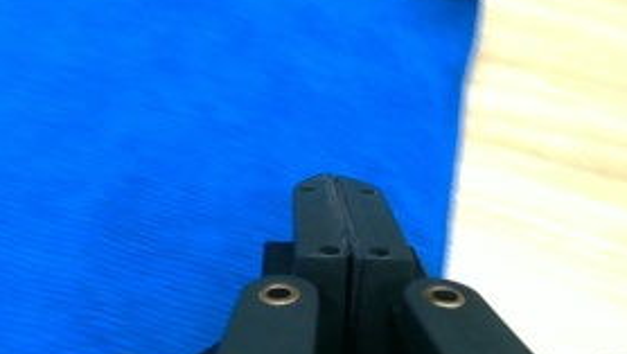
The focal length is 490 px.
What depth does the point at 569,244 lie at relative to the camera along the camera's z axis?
6.02 inches

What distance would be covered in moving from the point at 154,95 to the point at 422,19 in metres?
0.104

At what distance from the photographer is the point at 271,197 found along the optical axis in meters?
0.150

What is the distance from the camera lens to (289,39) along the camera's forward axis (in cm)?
18.4

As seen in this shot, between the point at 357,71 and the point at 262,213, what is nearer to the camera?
the point at 262,213

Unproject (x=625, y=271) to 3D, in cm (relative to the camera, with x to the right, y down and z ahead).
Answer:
(9.4, 2.9, 14.9)

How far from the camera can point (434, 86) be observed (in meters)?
0.177

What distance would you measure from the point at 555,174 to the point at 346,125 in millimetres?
72

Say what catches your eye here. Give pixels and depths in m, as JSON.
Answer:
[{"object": "cloth", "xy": [95, 156], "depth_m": 0.153}]

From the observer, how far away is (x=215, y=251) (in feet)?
0.454

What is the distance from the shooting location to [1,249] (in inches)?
5.25

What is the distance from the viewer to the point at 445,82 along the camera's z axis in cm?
17.8

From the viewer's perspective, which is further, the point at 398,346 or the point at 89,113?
the point at 89,113

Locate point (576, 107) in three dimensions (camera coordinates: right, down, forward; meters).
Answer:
(0.098, -0.026, 0.188)

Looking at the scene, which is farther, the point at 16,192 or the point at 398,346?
the point at 16,192

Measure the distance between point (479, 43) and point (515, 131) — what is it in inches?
1.83

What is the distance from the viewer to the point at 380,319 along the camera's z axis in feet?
0.257
